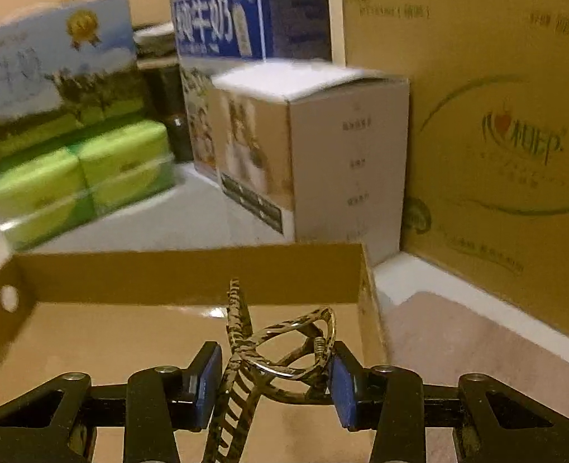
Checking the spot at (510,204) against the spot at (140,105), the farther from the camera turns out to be the spot at (140,105).
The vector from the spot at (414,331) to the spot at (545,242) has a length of 13.2 cm.
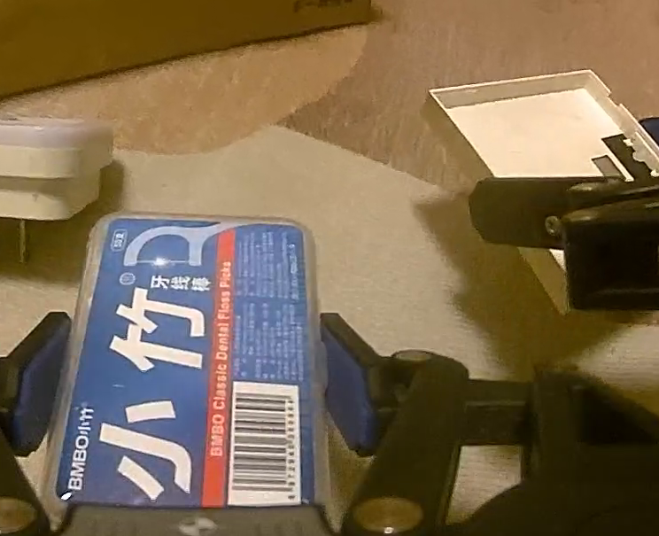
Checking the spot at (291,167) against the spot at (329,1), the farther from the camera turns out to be the spot at (329,1).
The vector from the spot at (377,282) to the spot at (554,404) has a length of 14.2 cm.
